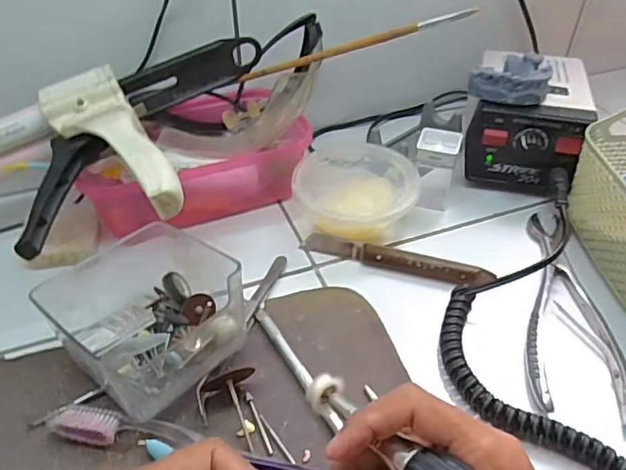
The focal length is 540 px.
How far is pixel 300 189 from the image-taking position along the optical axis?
0.440 metres

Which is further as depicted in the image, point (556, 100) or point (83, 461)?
point (556, 100)

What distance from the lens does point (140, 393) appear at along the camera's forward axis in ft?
1.034

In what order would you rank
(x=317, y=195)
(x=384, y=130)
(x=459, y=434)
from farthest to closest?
(x=384, y=130)
(x=317, y=195)
(x=459, y=434)

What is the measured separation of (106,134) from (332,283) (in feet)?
0.645

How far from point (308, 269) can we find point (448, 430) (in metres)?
0.215

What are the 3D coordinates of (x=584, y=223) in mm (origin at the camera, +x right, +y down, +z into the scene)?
(219, -10, 431)

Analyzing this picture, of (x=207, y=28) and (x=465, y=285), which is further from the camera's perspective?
(x=207, y=28)

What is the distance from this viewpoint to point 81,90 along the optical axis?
39.6 cm

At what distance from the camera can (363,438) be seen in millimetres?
227

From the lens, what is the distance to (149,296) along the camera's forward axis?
0.375m

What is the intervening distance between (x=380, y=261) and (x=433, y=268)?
4.1 centimetres

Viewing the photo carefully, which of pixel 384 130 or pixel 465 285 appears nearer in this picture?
pixel 465 285

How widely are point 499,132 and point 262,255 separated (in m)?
0.225

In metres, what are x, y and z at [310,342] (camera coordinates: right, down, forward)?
(-0.001, 0.073, 0.367)

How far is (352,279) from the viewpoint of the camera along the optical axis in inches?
16.36

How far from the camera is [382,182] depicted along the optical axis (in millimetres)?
470

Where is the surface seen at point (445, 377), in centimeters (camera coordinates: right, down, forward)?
(8.5, 9.2, 34.5)

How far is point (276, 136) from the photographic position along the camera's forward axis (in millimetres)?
436

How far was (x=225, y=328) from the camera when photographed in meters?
0.341

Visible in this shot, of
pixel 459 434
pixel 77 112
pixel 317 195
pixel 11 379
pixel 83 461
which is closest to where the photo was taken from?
pixel 459 434

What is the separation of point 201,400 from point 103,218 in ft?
0.624

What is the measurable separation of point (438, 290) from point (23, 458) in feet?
0.936
